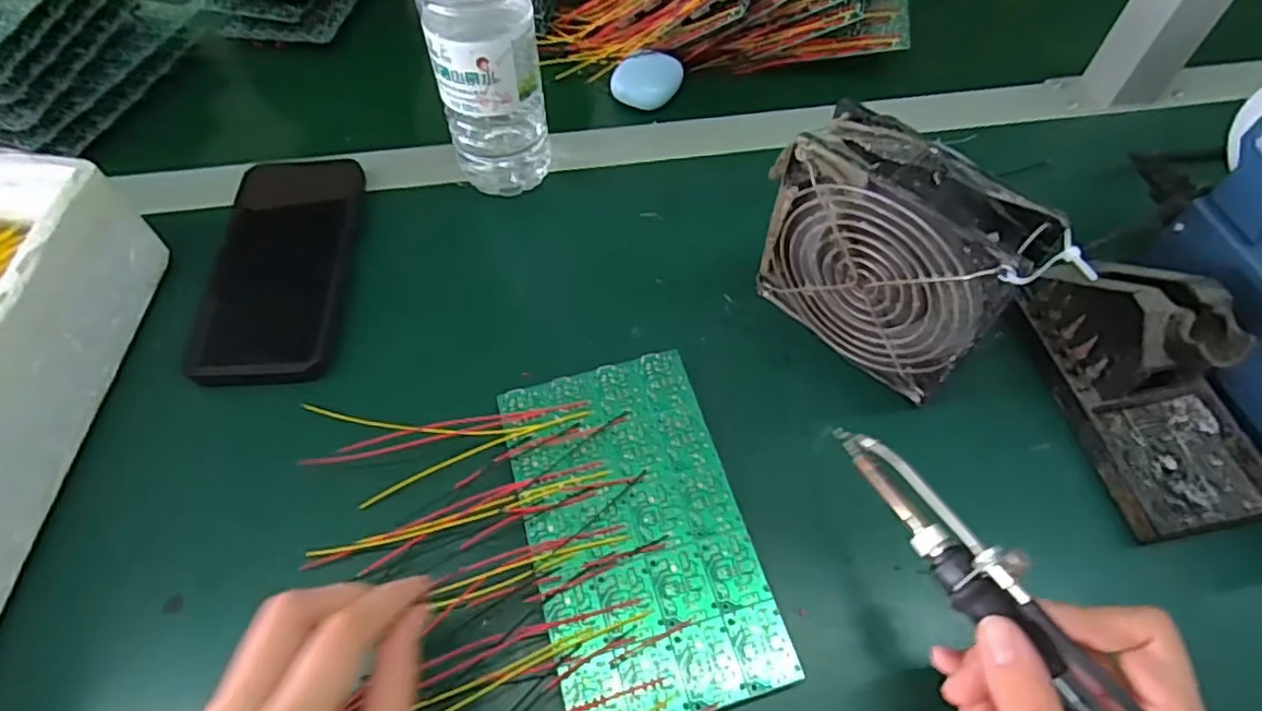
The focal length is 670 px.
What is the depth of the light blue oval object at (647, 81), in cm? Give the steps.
Edge pixels: (609, 80), (683, 80)
Actual size ≈ 5.7 cm
Size in the image = 683 - 609 = 74 px
Distance from the camera = focal length * actual size / size in the image = 670 * 5.7 / 74 = 51.6 cm
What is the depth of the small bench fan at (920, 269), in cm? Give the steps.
Edge pixels: (771, 169), (1085, 265)
Actual size ≈ 16.8 cm
Size in the image = sqrt((1085 - 771)^2 + (265 - 169)^2) = 328 px
Distance from the camera = focal length * actual size / size in the image = 670 * 16.8 / 328 = 34.3 cm
